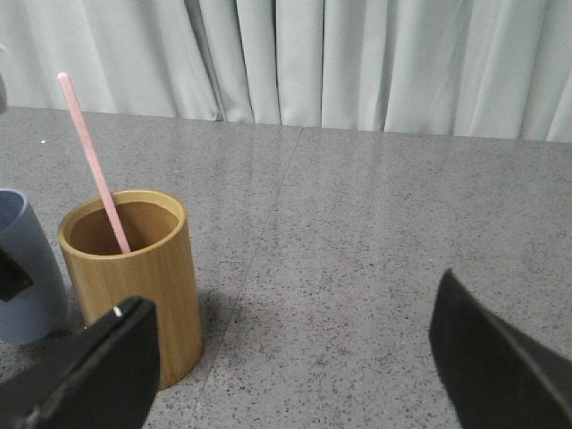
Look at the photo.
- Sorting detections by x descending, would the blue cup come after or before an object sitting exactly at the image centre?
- After
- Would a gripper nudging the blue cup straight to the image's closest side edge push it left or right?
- Left
